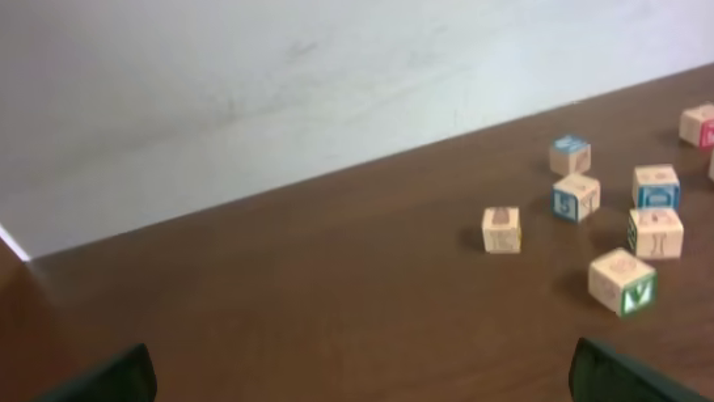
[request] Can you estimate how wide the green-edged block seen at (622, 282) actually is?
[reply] 50 millimeters
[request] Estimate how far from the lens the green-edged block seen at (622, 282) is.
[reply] 295 millimeters
